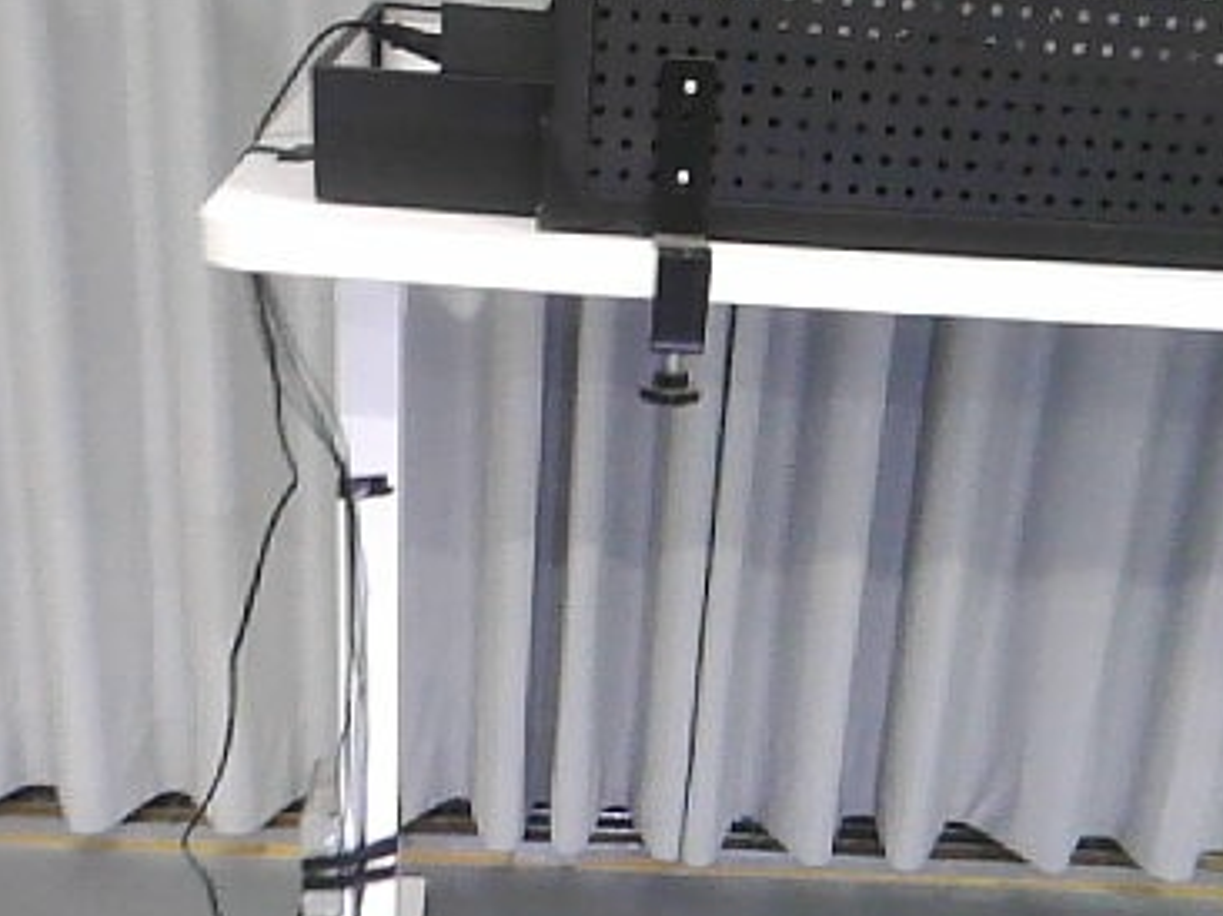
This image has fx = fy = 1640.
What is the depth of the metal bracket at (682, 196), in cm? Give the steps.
Actual span ≈ 18.2 cm
Edge pixels: (673, 406), (689, 59)
Span in the image = √((689 - 673)² + (406 - 59)²) = 347 px
Depth = focal length · actual span / span in the image = 1640 · 18.2 / 347 = 86.0 cm
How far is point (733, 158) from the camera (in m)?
0.894
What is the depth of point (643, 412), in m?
1.644
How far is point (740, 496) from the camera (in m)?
1.672
